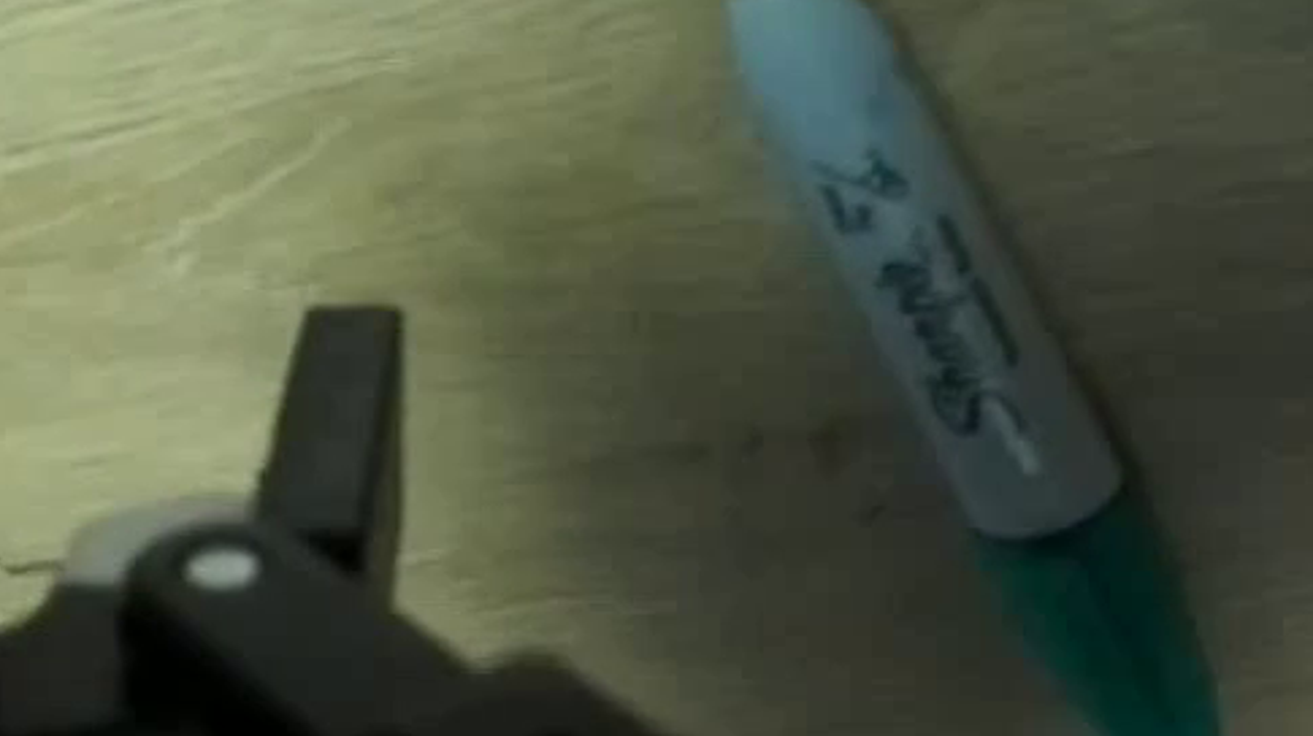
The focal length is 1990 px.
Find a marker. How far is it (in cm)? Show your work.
Pixel: (1051, 510)
Endpoints: (908, 405), (1045, 334)
Apparent size = sqrt((1045 - 908)^2 + (405 - 334)^2) = 154 px
True size: about 2.0 cm
Distance = focal length * true size / apparent size = 1990 * 2.0 / 154 = 25.8 cm
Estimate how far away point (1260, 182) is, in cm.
24.9
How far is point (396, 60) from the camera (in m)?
0.25
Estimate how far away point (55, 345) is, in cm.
28.0
